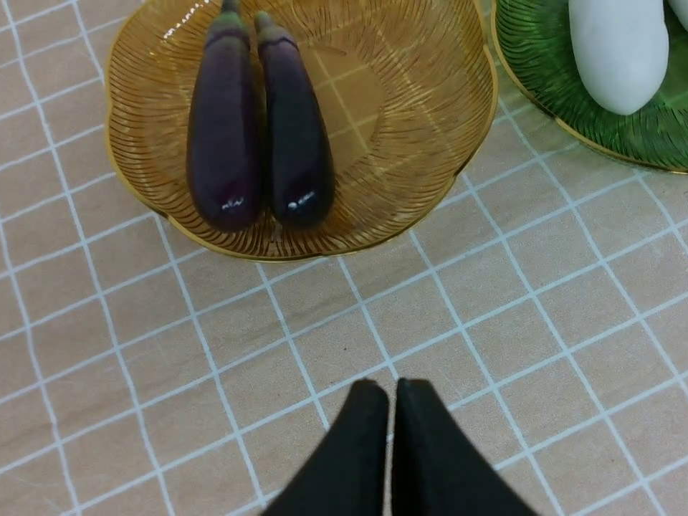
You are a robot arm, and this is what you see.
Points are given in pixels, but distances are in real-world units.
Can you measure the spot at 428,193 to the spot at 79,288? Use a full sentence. distance from the spot at 428,193 to the spot at 79,288 is roughly 22.6 cm
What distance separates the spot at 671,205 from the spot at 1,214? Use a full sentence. The vector from the spot at 671,205 to the spot at 1,214 has a length of 43.3 cm.
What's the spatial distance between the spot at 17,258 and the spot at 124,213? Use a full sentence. The actual distance between the spot at 17,258 and the spot at 124,213 is close to 7.2 cm.
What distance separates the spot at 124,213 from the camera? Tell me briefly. The depth of the spot at 124,213 is 43.2 cm.
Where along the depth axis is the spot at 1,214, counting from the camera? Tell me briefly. The depth of the spot at 1,214 is 44.2 cm.
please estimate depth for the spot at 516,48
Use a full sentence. Seen from the camera, the spot at 516,48 lies at a depth of 43.1 cm.
